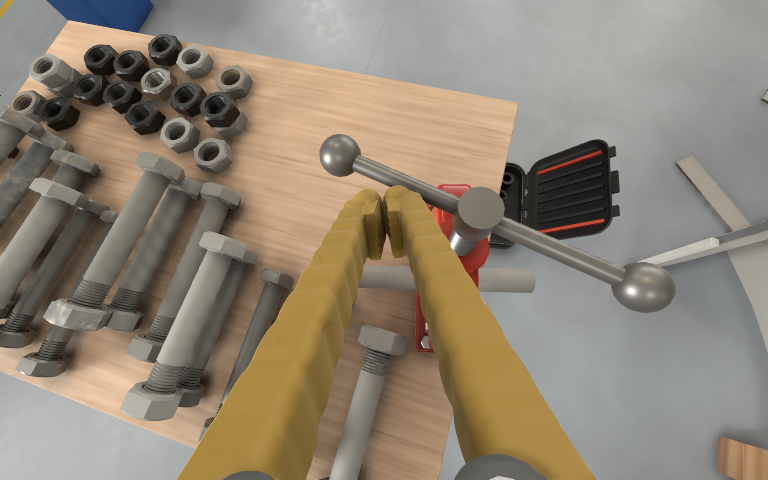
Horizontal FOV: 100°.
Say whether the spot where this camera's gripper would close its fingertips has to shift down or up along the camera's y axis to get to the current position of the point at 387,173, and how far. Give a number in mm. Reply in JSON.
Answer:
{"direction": "up", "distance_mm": 31}

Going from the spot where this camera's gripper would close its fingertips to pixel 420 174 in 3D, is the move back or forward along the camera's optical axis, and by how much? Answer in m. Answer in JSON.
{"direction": "forward", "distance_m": 0.346}

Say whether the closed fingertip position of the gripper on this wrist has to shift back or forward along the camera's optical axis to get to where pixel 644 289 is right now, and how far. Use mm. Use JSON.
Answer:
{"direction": "back", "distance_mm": 44}

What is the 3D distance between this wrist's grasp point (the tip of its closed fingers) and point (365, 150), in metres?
0.40

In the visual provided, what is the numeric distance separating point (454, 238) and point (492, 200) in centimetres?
5.7

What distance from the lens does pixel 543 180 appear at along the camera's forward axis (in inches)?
50.89

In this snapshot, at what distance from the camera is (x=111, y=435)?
50.00 inches

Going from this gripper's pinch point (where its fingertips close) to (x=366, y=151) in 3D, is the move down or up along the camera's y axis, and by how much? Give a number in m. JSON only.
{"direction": "up", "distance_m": 0.148}

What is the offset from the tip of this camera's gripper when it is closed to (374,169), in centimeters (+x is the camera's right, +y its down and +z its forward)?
(-0.7, -3.4, -0.1)

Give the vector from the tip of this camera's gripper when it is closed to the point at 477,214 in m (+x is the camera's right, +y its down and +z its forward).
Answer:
(0.060, 0.000, -0.025)

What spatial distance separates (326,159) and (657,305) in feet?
0.75

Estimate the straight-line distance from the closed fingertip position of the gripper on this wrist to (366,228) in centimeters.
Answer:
3.8

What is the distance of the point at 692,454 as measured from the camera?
43.87 inches

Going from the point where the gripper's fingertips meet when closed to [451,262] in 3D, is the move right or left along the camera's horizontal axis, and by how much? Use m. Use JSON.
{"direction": "right", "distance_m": 0.027}

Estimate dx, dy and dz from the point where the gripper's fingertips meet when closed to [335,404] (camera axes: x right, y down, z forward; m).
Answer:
(-0.073, 0.262, 0.248)

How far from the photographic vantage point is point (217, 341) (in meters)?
0.52

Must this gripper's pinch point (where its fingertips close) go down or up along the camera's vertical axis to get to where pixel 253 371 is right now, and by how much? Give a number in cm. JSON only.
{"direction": "down", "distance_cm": 5.3}

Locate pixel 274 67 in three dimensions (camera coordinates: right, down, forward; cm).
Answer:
(-22.9, -36.1, 67.4)

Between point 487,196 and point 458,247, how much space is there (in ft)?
0.23

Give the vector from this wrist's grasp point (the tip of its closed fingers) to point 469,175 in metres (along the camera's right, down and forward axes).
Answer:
(0.151, -0.098, 0.338)
